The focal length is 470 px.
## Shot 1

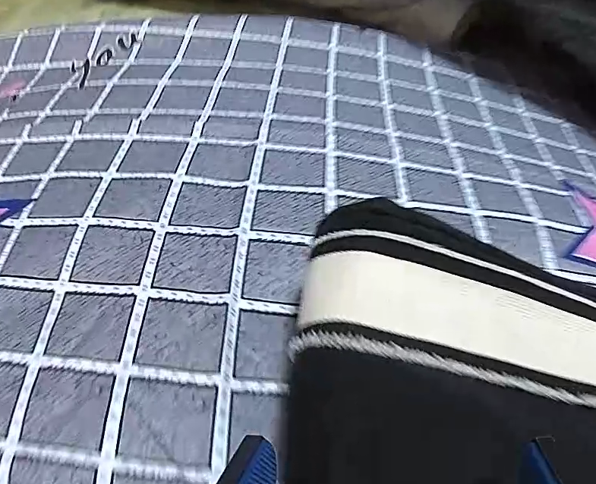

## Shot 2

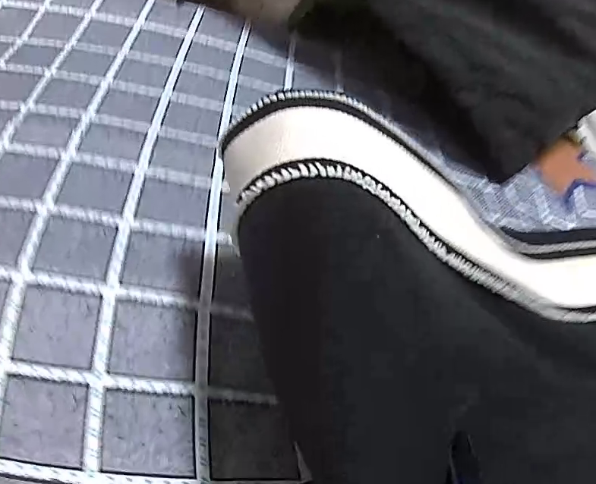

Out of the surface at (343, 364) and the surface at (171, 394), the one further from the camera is the surface at (171, 394).
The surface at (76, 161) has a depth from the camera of 22.8 centimetres.
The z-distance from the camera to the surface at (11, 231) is 18.8 centimetres.
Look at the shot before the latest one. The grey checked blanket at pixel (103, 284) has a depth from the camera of 20.1 centimetres.
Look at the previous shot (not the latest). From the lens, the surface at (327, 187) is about 26.1 centimetres away.
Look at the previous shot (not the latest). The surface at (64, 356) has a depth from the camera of 17.4 centimetres.
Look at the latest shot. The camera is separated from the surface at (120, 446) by 14.8 centimetres.
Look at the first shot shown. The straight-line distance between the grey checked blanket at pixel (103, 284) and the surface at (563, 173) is 31.6 centimetres.
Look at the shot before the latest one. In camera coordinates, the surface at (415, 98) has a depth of 35.6 centimetres.
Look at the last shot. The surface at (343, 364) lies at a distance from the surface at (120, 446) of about 9.6 centimetres.
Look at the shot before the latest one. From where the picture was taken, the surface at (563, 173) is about 31.2 centimetres away.
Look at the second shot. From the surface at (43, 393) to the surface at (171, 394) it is 5.2 centimetres.
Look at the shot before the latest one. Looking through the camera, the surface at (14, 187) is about 24.6 centimetres away.
